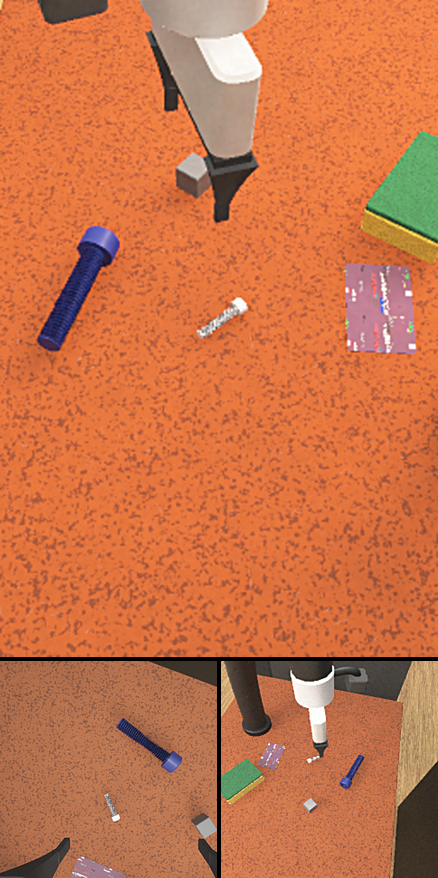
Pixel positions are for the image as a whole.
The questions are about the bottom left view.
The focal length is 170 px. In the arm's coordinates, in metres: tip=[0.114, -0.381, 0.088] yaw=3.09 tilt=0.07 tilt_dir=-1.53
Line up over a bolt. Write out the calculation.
Bolt: pixel (112, 808)
Going straight down, the gripper lands at: (134, 801)
Gap right in the image ~ -0.036 m
Gap up in the image ~ -0.009 m
Image right, in the arm's axes = (cos(yaw), sin(yaw)) = (cos(3.09), sin(3.09)) = (-0.999, 0.052)
Image up, in the arm's axes = (-sin(yaw), cos(yaw)) = (-0.052, -0.999)
Move = gap right * image right + gap up * image up = -0.036 * (-0.999, 0.052) + (-0.009) * (-0.052, -0.999) = (0.036, 0.007) m
Goal = tip + move = (0.114, -0.381) + (0.036, 0.007) = (0.150, -0.374) m
Length of the move = sqrt(0.036**2 + 0.007**2) = 0.037 m
Already lined up (within 0.02 m)? 0.037 >= 0.02, so no
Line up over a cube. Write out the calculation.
Cube: pixel (204, 825)
Going straight down, the gripper lands at: (134, 801)
Gap right in the image ~ 0.107 m
Gap up in the image ~ -0.030 m
Image right, in the arm's axes = (cos(yaw), sin(yaw)) = (cos(3.09), sin(3.09)) = (-0.999, 0.052)
Image up, in the arm's axes = (-sin(yaw), cos(yaw)) = (-0.052, -0.999)
Move = gap right * image right + gap up * image up = 0.107 * (-0.999, 0.052) + (-0.030) * (-0.052, -0.999) = (-0.105, 0.036) m
Goal = tip + move = (0.114, -0.381) + (-0.105, 0.036) = (0.009, -0.345) m
Length of the move = sqrt((-0.105)**2 + 0.036**2) = 0.111 m
Already lined up (within 0.02 m)? 0.111 >= 0.02, so no
